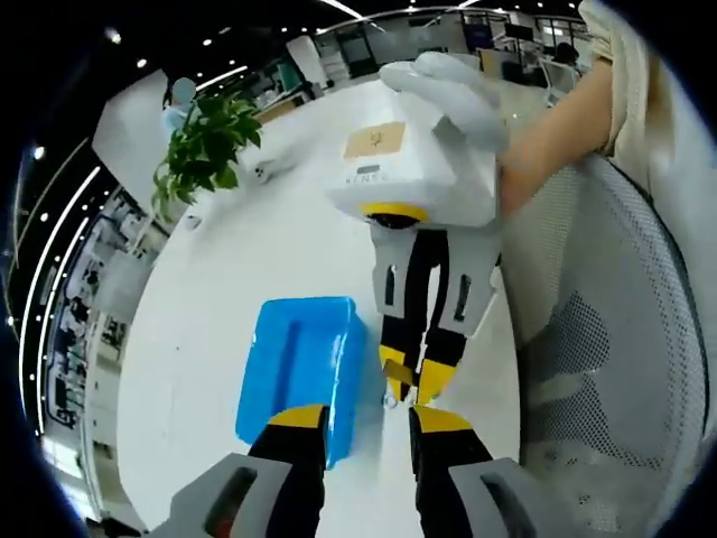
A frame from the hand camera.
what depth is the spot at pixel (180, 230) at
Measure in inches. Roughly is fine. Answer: Approximately 29 in.
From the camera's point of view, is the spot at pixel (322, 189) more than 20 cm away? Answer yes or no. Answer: Yes.
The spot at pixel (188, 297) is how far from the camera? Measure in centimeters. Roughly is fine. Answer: Approximately 44 cm.
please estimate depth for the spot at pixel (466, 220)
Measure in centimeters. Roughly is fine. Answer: Approximately 9 cm.
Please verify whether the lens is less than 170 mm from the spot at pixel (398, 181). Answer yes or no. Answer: Yes.
